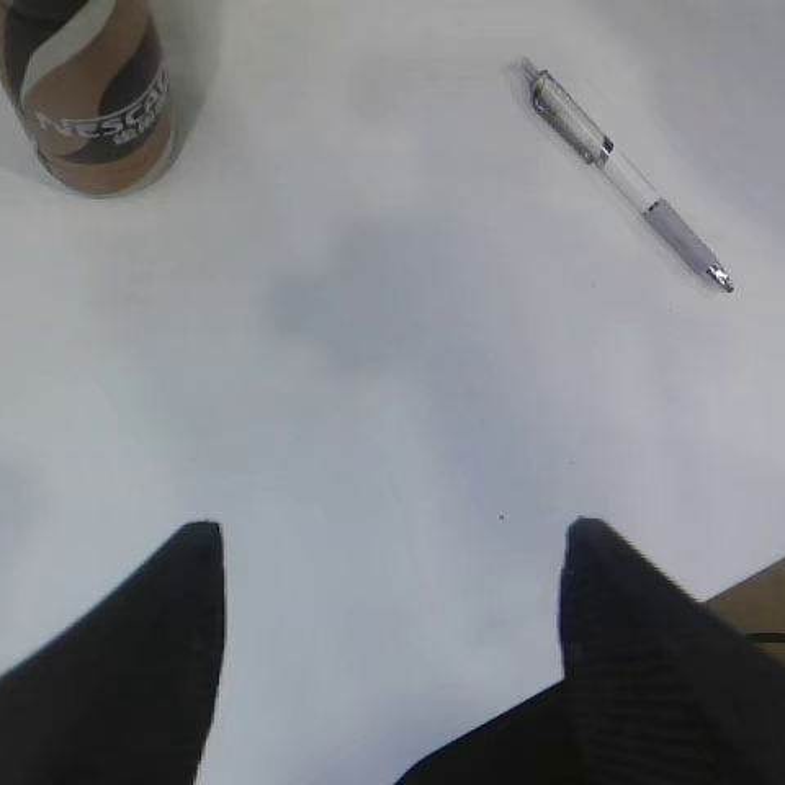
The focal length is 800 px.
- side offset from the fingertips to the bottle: left: 4 inches
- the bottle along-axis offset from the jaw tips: 7 inches
